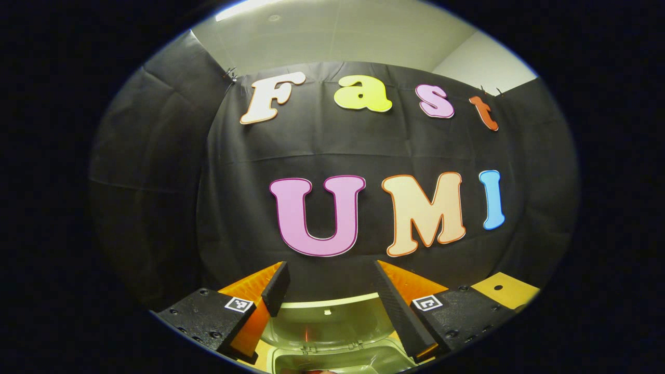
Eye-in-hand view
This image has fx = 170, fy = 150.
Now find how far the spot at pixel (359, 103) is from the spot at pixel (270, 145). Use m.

0.374

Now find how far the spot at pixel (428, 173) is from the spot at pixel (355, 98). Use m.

0.416

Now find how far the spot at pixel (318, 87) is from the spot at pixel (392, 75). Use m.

0.355

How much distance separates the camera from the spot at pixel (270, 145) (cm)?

54.6

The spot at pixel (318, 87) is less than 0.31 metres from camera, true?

No.

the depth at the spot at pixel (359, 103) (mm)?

544

